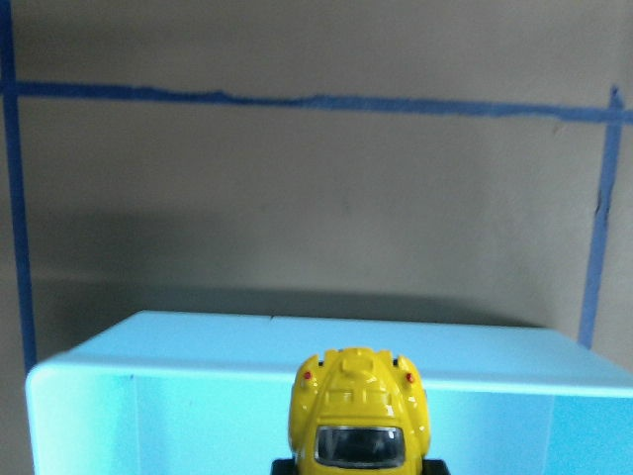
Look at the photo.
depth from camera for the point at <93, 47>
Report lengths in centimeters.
Around 29.4 centimeters.
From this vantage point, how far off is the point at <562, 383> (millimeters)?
Approximately 219 millimeters.
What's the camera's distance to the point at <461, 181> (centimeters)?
Around 30.1 centimeters.
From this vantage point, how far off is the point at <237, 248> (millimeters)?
I'd estimate 314 millimeters.
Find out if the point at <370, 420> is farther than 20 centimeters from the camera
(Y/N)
N.
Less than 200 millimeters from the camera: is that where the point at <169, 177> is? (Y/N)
N.
